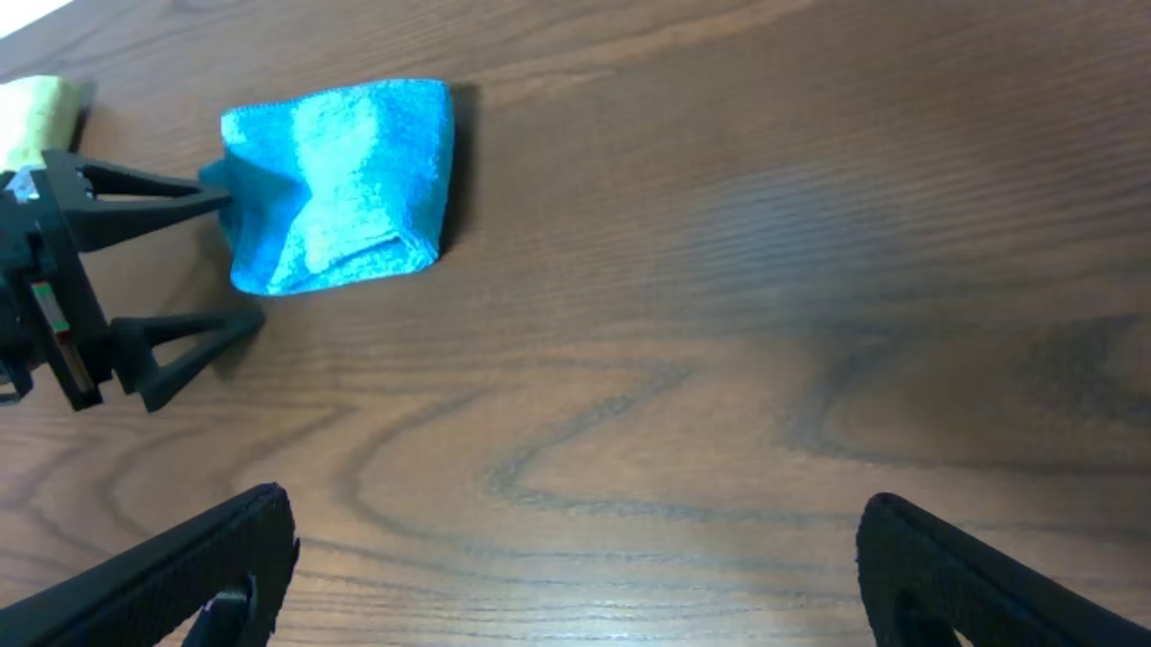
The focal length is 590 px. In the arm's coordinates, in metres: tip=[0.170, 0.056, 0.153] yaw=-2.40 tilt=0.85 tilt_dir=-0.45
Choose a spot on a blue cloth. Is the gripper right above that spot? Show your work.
Blue cloth: pixel (333, 169)
Spot straight below the gripper: (726, 533)
Error right in the picture ≈ -0.198 m
Error up in the picture ≈ 0.195 m
Picture right, in the arm's axes = (cos(yaw), sin(yaw)) = (cos(-2.40), sin(-2.40)) = (-0.737, -0.675)
Picture up, in the arm's axes = (-sin(yaw), cos(yaw)) = (0.675, -0.737)
Move = error right × picture right + error up × picture up = -0.198 × (-0.737, -0.675) + 0.195 × (0.675, -0.737) = (0.278, -0.010) m
Target = tip + move = (0.170, 0.056) + (0.278, -0.010) = (0.448, 0.046) m
Length of the move = √(0.278² + (-0.010)²) = 0.278 m
Lined up (within 0.02 m)? 0.278 ≥ 0.02, so no
